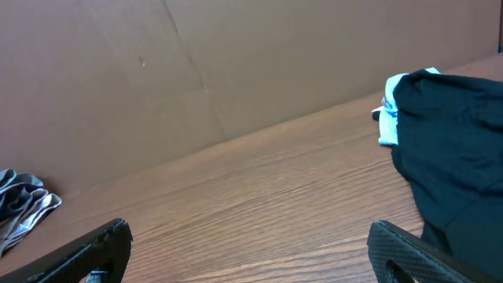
* **lateral correction for the black garment near x=448, y=152:** right
* **the fabric near x=388, y=116 left/right of gripper:** right
* **the black garment near x=448, y=152 distance from viewpoint:** 30.3 cm
* **the fabric near x=388, y=116 forward separation from the fingertips along the tool axis:** 36.3 cm
